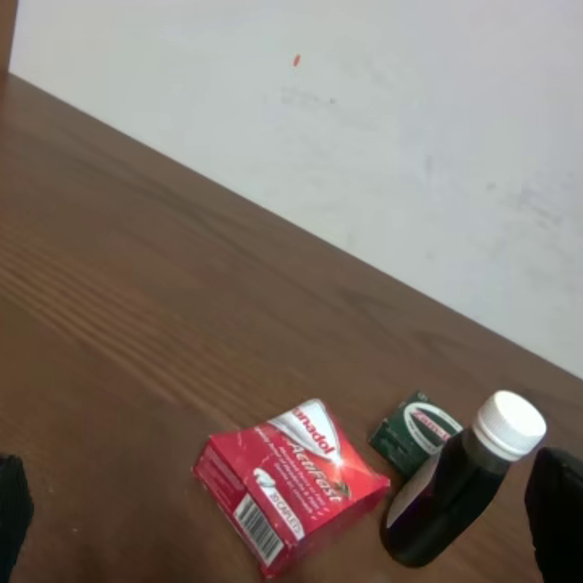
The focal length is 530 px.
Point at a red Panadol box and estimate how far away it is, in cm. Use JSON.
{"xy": [285, 475], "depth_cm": 27.1}
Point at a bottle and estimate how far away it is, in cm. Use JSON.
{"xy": [447, 493], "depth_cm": 27.4}
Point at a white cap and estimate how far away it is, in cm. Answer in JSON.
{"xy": [509, 426], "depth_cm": 25.6}
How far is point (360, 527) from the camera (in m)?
0.31
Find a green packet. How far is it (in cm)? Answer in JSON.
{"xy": [418, 428], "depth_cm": 36.3}
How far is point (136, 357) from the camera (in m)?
0.36
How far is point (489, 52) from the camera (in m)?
0.50
